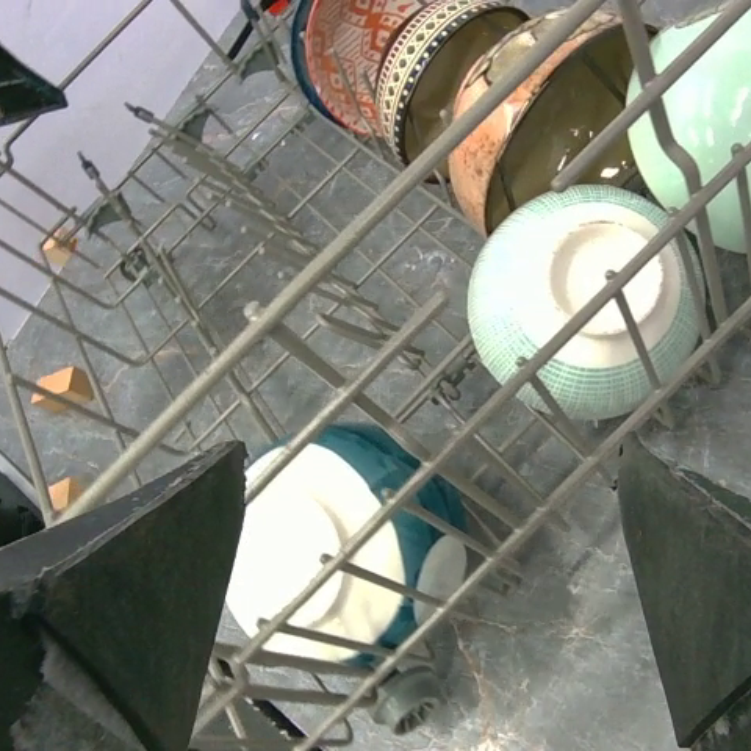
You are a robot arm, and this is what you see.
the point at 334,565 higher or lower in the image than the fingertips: Lower.
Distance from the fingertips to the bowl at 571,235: 16 cm.
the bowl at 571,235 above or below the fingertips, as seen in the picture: Above.
